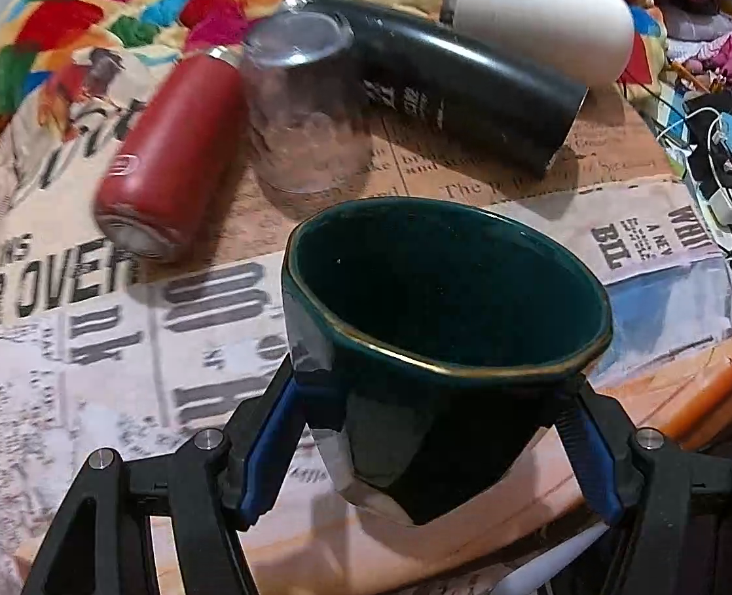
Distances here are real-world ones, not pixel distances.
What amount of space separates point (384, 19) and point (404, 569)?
0.893ft

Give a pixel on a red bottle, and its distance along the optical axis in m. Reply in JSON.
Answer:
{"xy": [171, 154], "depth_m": 0.162}

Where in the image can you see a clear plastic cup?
(298, 109)

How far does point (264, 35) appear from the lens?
15.3 centimetres

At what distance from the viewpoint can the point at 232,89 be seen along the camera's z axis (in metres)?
0.19

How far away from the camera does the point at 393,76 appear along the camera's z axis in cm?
19.2

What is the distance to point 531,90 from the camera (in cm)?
16.6

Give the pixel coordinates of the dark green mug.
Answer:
(446,351)

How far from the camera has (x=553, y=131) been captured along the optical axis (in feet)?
0.55

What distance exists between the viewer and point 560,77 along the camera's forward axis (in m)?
0.17

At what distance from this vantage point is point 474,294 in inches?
4.21

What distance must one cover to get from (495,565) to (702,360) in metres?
0.22

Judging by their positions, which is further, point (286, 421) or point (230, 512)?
point (286, 421)

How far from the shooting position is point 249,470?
74 millimetres

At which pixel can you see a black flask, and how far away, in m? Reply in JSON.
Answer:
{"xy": [462, 79], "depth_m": 0.176}

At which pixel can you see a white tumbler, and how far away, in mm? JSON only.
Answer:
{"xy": [544, 20], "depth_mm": 188}

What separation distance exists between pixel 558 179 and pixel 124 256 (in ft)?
0.85

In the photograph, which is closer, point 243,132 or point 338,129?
point 338,129

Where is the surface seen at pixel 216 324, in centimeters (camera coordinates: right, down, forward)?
(-7.2, 1.4, 18.5)

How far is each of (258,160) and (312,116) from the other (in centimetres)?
5.0

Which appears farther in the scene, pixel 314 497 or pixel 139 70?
pixel 139 70

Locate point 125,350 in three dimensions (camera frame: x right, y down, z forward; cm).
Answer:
(-12.6, 3.0, 18.1)
